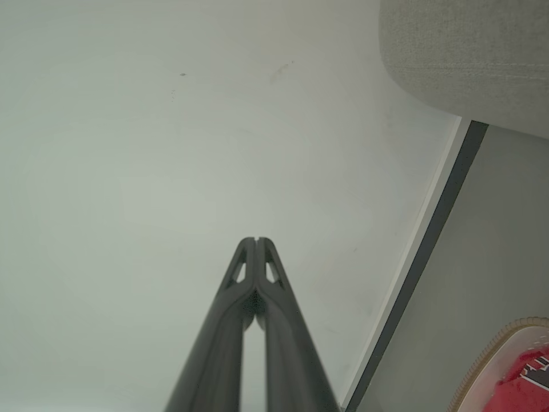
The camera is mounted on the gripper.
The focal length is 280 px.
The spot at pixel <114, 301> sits 0.651 m from the camera.
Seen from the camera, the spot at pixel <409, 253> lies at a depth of 0.677 m.
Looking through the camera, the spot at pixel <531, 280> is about 0.465 m away.
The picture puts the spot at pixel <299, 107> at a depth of 0.524 m.
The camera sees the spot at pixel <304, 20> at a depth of 0.473 m.
